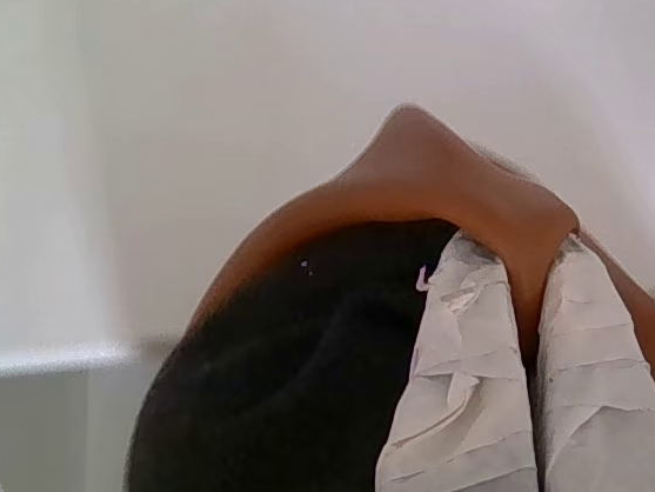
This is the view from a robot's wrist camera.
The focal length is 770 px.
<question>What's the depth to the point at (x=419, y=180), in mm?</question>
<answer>130 millimetres</answer>
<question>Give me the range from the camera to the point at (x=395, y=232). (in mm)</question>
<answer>131 millimetres</answer>
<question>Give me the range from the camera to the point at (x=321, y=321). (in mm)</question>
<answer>125 millimetres</answer>
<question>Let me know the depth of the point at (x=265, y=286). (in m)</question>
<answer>0.134 metres</answer>
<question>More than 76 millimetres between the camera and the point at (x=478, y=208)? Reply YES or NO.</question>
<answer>YES</answer>
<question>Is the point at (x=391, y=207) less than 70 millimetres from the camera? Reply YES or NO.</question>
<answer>NO</answer>
